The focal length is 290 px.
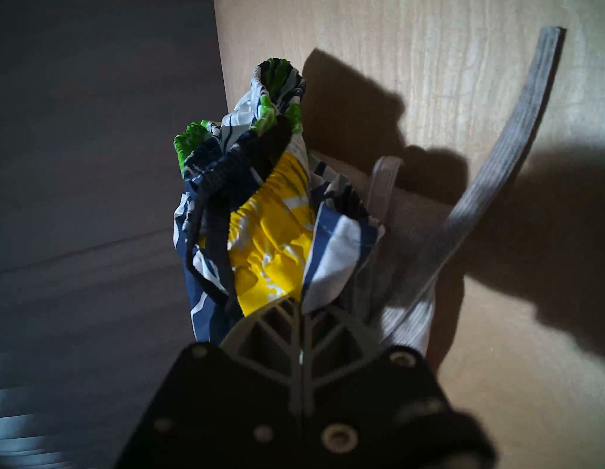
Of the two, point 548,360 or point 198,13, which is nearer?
point 548,360

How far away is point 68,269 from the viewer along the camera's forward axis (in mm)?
884

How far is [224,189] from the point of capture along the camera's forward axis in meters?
0.12

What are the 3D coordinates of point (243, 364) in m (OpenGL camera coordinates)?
(-0.015, -0.033, -0.072)

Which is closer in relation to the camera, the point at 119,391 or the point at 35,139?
the point at 35,139

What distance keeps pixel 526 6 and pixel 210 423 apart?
5.19 inches

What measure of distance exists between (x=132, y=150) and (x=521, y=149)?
950 millimetres

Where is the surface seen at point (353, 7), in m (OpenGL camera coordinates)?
(0.025, 0.110, -0.124)

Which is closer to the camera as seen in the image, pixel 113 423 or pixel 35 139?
pixel 35 139

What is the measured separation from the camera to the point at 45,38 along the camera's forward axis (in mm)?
546

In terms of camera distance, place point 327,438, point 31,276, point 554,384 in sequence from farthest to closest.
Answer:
1. point 31,276
2. point 554,384
3. point 327,438

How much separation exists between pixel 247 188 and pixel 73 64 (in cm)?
87.1

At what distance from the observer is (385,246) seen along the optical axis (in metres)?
0.12

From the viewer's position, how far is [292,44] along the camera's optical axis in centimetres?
18.6

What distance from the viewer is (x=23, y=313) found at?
87.2 centimetres

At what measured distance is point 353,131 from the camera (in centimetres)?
15.8

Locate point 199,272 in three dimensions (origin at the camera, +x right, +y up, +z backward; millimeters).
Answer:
(-47, -18, -130)

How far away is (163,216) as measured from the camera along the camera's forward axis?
0.95 m

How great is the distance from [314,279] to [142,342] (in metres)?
1.32

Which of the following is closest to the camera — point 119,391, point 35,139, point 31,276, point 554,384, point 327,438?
point 327,438

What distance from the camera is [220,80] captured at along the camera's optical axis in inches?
31.88

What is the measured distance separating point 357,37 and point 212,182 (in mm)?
100

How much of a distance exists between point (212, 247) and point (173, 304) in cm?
115.1
